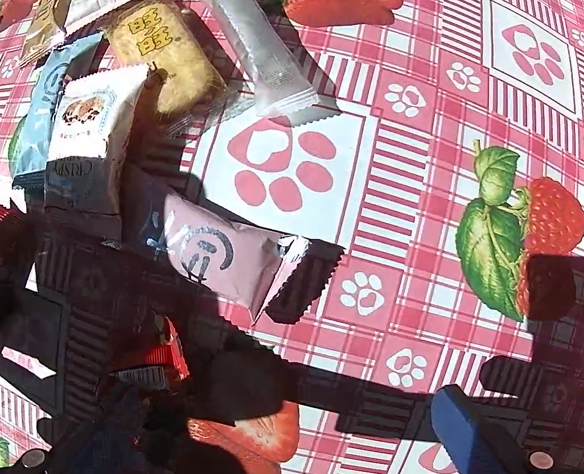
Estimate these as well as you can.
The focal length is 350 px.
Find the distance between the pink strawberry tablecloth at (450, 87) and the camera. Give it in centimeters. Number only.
23.4

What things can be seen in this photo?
Several wrapped snacks, a printed cloth, and gripper tips

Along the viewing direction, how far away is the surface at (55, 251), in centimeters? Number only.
22.6

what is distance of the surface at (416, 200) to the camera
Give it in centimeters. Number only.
23.1

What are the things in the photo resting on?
A patterned pink and white tablecloth

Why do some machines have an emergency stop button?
It lets someone shut the machine down quickly if something goes wrong.

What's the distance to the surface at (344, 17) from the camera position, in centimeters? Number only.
23.5

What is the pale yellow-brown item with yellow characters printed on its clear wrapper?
It looks like a packaged snack, such as a rice cracker, in a clear wrapper.

